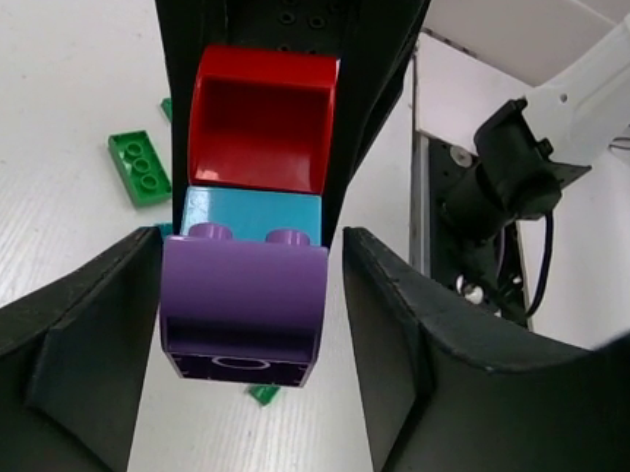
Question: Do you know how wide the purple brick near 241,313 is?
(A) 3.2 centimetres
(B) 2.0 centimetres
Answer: A

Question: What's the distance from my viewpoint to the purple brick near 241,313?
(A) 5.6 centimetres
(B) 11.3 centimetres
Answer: B

